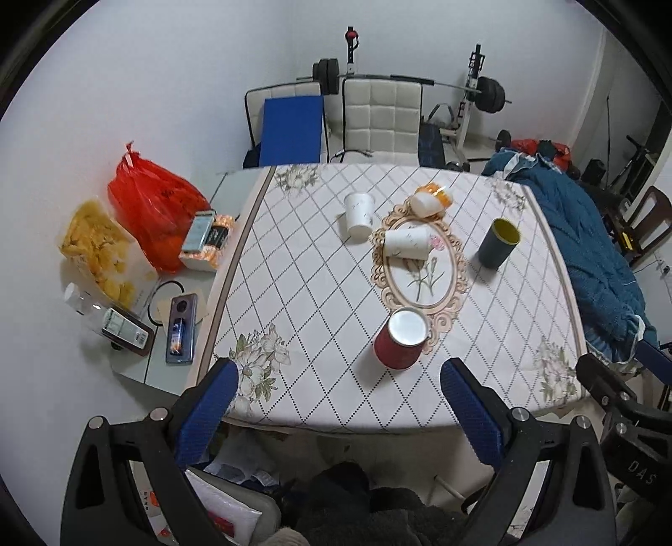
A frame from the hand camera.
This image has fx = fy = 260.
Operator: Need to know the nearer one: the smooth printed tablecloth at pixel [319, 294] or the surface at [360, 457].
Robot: the smooth printed tablecloth at pixel [319, 294]
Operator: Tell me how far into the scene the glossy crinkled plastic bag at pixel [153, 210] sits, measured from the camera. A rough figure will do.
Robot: 48 cm
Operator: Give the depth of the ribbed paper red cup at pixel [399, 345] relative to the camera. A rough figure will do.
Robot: 36 cm
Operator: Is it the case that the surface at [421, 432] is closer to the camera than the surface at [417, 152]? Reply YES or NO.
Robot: YES
